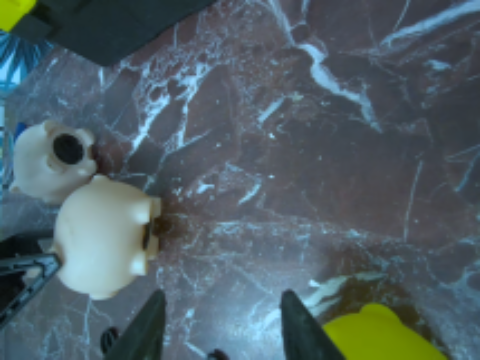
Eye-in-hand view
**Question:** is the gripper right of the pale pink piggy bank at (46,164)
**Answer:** Yes

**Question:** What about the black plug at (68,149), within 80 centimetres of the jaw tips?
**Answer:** Yes

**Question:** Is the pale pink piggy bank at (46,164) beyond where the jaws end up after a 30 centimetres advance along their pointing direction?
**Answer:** No

